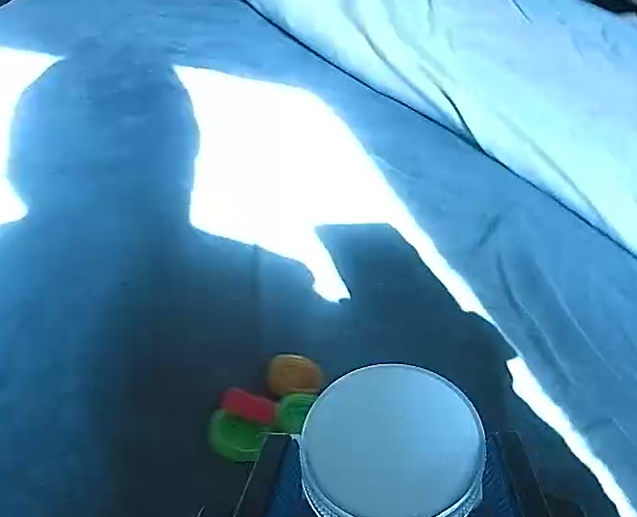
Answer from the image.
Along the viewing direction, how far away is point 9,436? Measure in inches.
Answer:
10.4 in
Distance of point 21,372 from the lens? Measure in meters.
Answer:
0.299 m
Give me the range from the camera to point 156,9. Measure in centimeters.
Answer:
85.5 cm
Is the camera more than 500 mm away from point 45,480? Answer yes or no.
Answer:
No
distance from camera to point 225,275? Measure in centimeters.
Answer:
40.9 cm
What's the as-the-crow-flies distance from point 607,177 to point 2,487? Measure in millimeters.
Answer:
675 mm
